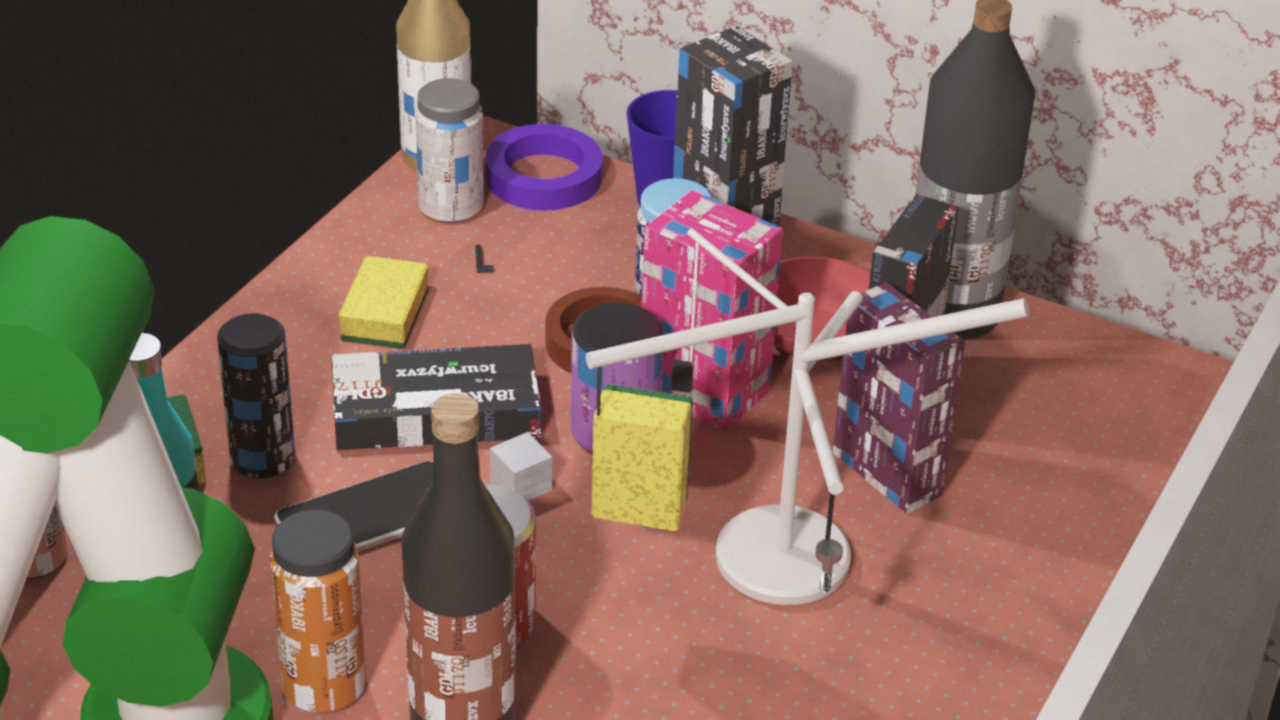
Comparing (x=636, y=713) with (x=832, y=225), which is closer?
(x=636, y=713)

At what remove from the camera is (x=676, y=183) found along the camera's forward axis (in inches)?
80.39

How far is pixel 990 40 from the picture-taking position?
1.91 metres

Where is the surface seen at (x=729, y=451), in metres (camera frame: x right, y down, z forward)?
(0.074, 0.076, 1.942)

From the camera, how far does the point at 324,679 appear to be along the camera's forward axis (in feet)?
5.50

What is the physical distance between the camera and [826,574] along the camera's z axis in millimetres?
1646

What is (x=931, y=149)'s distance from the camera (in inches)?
77.59

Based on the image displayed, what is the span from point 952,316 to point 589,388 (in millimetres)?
351

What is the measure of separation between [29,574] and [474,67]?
2.21 m

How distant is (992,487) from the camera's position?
1917 mm

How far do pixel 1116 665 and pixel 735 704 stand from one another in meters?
0.43

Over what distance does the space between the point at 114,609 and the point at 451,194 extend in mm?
722

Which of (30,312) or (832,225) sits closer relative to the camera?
(30,312)

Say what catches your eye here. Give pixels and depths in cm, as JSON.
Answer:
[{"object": "plug", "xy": [682, 378], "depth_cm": 182.7}]

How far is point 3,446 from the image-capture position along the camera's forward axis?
1448mm

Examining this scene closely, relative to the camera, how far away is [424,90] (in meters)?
2.13

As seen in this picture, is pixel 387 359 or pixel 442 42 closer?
pixel 387 359

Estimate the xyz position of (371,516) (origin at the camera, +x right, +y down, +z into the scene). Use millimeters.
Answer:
(-212, 123, 1856)
